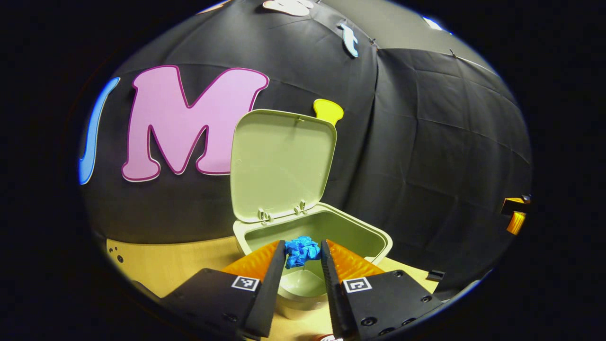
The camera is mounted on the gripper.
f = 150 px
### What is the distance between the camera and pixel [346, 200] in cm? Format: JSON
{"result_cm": 76.1}

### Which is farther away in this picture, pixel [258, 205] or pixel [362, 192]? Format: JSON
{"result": "pixel [362, 192]"}

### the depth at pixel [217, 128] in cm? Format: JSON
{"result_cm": 28.8}

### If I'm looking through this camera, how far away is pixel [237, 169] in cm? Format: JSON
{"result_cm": 19.7}

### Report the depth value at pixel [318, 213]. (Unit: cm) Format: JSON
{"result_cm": 31.0}

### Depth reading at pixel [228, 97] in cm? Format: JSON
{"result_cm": 26.7}

